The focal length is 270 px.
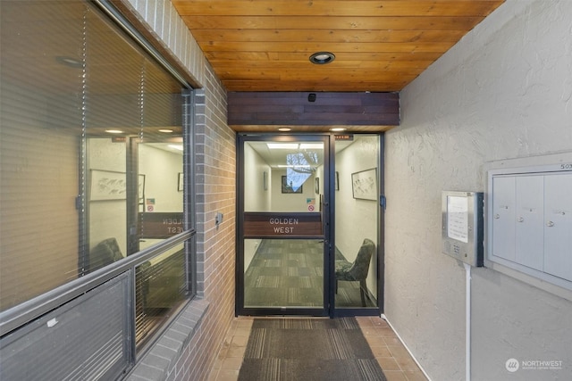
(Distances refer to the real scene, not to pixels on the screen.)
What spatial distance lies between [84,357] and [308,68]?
221cm

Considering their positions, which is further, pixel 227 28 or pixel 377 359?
pixel 377 359

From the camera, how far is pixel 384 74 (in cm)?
235

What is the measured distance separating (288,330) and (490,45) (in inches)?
113

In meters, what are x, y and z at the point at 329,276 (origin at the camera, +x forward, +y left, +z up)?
(3.14, -0.50, -0.98)

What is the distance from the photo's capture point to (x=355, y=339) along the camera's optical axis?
106 inches

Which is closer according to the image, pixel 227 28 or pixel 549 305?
pixel 549 305

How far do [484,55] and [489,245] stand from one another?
3.56 ft

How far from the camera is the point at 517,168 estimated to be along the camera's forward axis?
1.33 metres

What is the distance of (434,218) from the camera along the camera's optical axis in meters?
2.09

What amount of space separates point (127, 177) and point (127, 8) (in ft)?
2.34

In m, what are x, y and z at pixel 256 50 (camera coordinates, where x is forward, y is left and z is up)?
(1.93, 0.21, 0.99)

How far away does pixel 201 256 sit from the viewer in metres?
2.03

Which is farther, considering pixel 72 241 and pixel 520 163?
pixel 520 163

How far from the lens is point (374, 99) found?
2787 mm

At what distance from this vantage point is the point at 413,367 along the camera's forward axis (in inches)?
90.3

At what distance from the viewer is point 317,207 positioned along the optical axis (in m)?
3.16

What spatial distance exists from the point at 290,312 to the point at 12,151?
2.96 meters

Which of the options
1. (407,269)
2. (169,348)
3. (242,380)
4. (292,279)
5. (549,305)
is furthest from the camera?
(292,279)

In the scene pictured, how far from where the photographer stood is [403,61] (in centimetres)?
210

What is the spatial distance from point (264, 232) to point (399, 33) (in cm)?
227

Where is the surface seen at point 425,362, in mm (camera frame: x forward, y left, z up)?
(2184, -1113, -1372)

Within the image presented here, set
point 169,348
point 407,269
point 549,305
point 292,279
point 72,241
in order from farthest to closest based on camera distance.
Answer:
point 292,279
point 407,269
point 169,348
point 549,305
point 72,241
